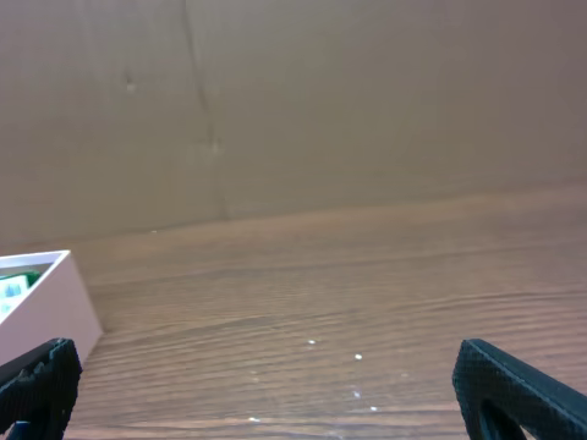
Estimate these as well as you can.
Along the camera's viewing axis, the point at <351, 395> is 31.3 centimeters out.
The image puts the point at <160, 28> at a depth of 51.6 centimeters.
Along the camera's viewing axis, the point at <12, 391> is 6.9 centimeters out.
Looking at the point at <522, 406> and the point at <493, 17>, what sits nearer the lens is the point at <522, 406>.
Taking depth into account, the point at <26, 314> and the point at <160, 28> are 40.0 centimeters apart.
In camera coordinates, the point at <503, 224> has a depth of 53.4 centimeters.
